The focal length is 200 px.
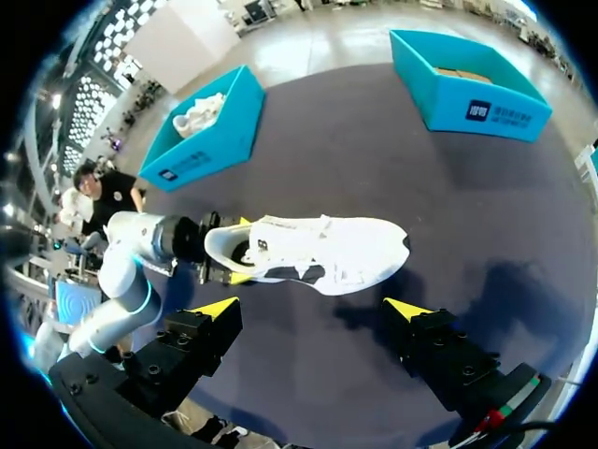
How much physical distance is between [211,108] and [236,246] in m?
0.440

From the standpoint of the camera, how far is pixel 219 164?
437mm

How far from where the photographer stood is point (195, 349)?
0.060 m

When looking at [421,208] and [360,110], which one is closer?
[421,208]

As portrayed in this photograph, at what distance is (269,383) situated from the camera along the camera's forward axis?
277 millimetres

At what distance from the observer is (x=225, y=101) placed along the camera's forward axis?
1.104ft

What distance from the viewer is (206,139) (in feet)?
1.140

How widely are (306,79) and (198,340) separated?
0.678 metres

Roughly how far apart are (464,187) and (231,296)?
48.8 centimetres

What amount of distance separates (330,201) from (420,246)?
0.563ft

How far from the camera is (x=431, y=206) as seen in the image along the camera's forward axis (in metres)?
0.284

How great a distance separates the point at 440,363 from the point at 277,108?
0.599 metres

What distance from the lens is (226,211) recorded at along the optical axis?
412 mm

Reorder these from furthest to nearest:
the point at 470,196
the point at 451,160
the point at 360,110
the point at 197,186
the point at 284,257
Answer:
the point at 197,186
the point at 360,110
the point at 451,160
the point at 470,196
the point at 284,257

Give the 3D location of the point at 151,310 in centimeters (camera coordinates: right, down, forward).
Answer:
(-35.2, 17.6, 29.7)

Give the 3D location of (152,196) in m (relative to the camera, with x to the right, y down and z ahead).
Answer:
(-0.634, -0.131, 0.584)

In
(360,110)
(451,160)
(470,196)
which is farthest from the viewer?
(360,110)

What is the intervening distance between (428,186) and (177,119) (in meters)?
0.736

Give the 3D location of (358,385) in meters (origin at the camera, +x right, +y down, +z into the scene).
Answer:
(0.074, 0.251, 0.237)

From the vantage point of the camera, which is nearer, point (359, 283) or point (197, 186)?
point (359, 283)

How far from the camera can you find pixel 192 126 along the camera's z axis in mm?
473

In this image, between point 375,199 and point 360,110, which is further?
point 360,110

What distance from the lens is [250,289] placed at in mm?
340
